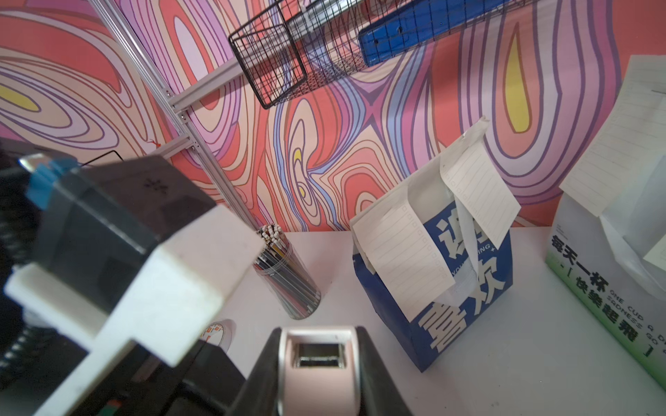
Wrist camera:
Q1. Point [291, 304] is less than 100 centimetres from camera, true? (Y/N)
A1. Y

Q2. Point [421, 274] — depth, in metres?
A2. 0.273 metres

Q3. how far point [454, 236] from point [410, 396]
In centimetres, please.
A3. 21.9 centimetres

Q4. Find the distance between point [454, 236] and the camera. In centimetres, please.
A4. 29.7 centimetres

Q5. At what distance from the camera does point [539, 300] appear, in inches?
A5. 13.8 inches

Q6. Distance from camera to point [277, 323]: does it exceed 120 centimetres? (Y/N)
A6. N

